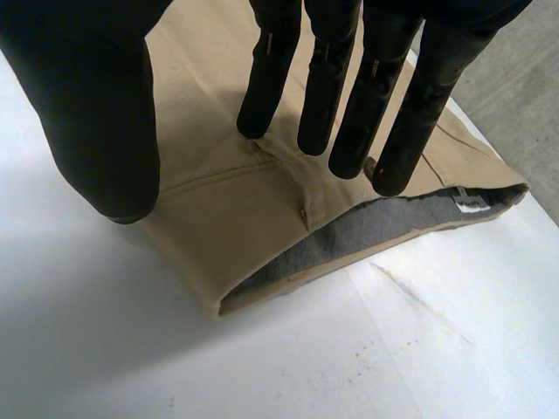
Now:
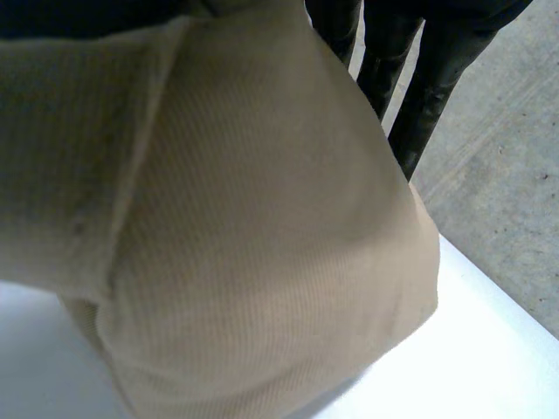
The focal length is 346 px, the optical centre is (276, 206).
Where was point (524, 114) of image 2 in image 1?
out of view
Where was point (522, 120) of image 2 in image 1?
out of view
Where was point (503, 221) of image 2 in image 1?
[547, 130]
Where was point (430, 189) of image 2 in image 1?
[486, 97]
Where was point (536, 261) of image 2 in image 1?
out of view
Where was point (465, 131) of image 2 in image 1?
[535, 41]
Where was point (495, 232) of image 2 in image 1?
[536, 140]
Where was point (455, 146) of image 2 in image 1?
[521, 56]
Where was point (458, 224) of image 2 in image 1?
[504, 131]
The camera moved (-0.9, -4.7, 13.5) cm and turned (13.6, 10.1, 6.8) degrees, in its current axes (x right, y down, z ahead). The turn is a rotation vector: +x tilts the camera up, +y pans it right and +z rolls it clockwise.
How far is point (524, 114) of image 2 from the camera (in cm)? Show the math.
Match in image 1: out of view, so can't triangulate
Estimated depth ≈ 48.4 cm
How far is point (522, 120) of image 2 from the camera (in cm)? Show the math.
Match in image 1: out of view, so can't triangulate
Estimated depth ≈ 48.6 cm
